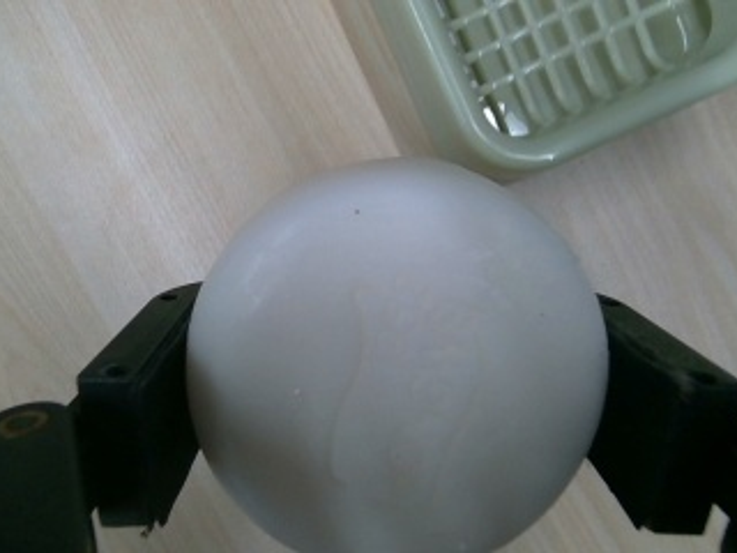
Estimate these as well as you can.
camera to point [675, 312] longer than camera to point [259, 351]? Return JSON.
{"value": true}

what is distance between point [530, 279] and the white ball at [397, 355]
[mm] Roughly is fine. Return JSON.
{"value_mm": 21}

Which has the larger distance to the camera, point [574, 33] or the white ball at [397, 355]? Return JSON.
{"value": "point [574, 33]"}

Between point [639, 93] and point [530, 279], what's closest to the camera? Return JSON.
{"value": "point [530, 279]"}

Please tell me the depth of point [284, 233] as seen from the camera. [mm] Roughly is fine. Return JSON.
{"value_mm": 67}

